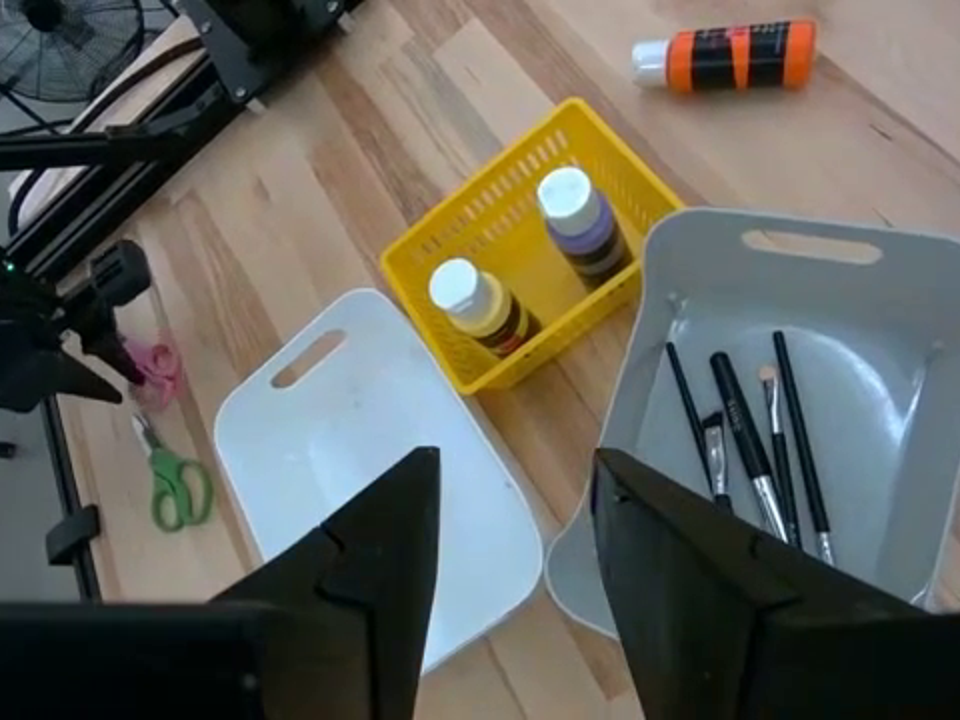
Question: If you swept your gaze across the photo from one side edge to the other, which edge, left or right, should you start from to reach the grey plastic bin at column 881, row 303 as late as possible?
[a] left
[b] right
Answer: a

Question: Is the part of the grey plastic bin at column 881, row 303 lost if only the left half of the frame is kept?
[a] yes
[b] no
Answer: a

